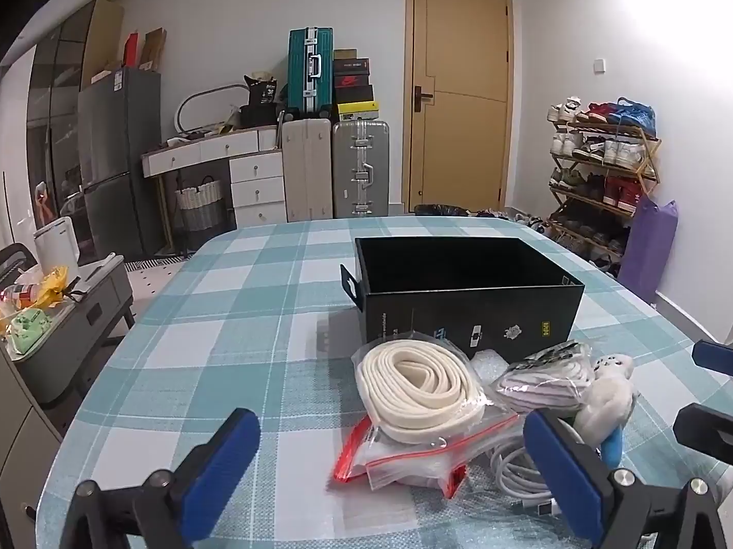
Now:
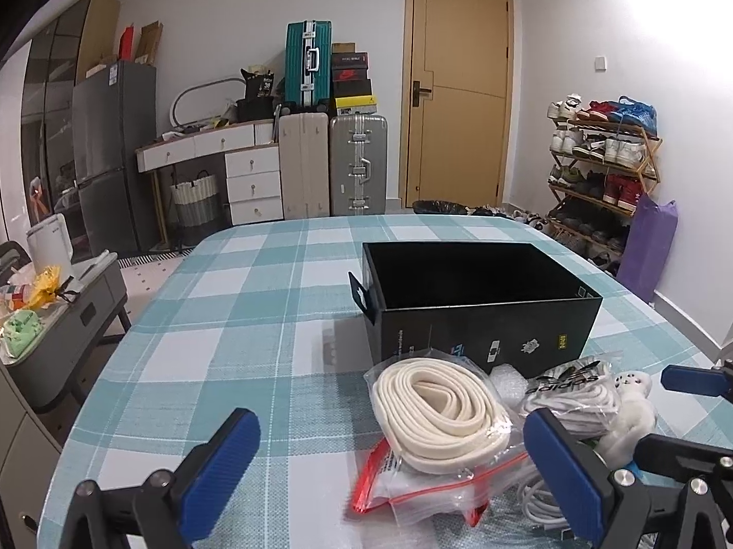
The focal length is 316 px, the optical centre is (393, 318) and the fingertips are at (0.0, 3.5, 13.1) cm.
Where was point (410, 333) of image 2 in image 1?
[393, 317]
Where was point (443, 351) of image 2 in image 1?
[425, 333]
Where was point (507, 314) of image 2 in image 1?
[488, 300]
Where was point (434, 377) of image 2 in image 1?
[415, 356]
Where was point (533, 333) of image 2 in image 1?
[516, 319]
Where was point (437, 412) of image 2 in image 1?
[416, 387]
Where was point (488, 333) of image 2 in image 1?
[469, 318]
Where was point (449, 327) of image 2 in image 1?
[430, 311]
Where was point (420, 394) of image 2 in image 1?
[402, 372]
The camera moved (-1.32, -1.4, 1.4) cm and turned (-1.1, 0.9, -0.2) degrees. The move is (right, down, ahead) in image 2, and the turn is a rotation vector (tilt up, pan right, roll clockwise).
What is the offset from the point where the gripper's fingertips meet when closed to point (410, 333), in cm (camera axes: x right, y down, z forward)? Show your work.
Same point in image 1: (393, 317)
Lens distortion: small
Without the rotation = (393, 317) rotated by (1.1, -0.9, 0.2) degrees = (388, 311)
Disparity in x = 388 − 410 = -22 px
Pixels from centre = 388 − 393 = -5 px
Depth = (focal length × move right − pixels from centre × move ahead) / disparity = (316 × (-1.32) − (-5) × 1.4) / (-22) = (-417.12 − (-7)) / (-22) = -410.12 / (-22) = 18.6 cm
Right of the camera = (x − centre x) × depth / focal length = (410 − 393) × 18.6 / 316 = 1.0 cm
Down from the camera = (y − centre y) × depth / focal length = (333 − 318) × 18.6 / 316 = 0.9 cm
Offset = (right, down, depth) − fingertips = (1.0, 0.9, 18.6) − (0.0, 3.5, 13.1) = (1.0, -2.6, 5.5) cm
Between the fingers? no
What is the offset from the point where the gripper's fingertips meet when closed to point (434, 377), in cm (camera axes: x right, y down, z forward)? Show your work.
Same point in image 1: (415, 356)
Lens distortion: small
Without the rotation = (415, 356) rotated by (1.1, -0.9, 0.2) degrees = (410, 350)
Disparity in y = 350 − 377 = -27 px
Pixels from centre = 350 − 318 = 32 px
Depth = (focal length × move down − pixels from centre × move ahead) / disparity = (316 × (-1.4) − 32 × 1.4) / (-27) = (-442.4 − 44.8) / (-27) = -487.2 / (-27) = 18.0 cm
Right of the camera = (x − centre x) × depth / focal length = (434 − 393) × 18.0 / 316 = 2.3 cm
Down from the camera = (y − centre y) × depth / focal length = (377 − 318) × 18.0 / 316 = 3.4 cm
Offset = (right, down, depth) − fingertips = (2.3, 3.4, 18.0) − (0.0, 3.5, 13.1) = (2.3, -0.1, 4.9) cm
Between the fingers? no
